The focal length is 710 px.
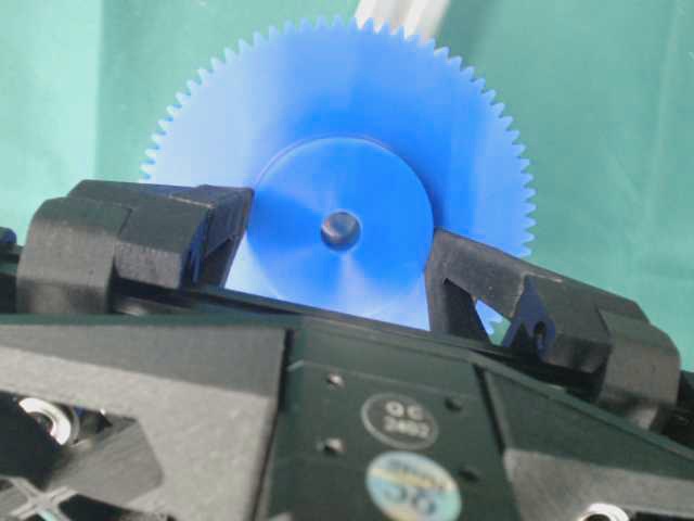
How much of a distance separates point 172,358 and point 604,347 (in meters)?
0.074

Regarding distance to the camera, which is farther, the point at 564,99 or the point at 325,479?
the point at 564,99

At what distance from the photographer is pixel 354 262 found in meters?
0.180

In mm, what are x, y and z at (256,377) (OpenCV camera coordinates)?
(-11, 14, 92)

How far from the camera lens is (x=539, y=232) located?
280 millimetres

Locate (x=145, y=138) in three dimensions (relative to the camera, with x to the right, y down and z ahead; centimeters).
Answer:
(-7.6, -5.1, 27.3)

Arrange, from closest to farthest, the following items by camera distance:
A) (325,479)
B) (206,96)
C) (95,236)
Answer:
(325,479) < (95,236) < (206,96)

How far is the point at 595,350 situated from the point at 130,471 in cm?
7.9

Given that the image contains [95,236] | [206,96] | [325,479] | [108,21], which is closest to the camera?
[325,479]

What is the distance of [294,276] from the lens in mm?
180

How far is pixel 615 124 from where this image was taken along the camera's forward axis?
0.274 m

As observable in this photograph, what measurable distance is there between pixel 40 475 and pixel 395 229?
4.16 inches

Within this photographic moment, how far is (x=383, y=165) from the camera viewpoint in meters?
0.176

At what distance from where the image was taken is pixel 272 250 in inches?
7.05

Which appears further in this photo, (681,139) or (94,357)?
(681,139)

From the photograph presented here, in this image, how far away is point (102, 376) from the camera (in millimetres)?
89

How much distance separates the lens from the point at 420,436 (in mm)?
86

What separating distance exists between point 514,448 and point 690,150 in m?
0.228

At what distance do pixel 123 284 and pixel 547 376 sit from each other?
77 mm

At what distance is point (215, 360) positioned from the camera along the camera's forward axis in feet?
0.307

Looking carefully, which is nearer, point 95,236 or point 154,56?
point 95,236

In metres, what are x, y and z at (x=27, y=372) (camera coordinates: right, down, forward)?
(-0.041, 0.013, 0.091)

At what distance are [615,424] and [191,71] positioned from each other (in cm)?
21.6
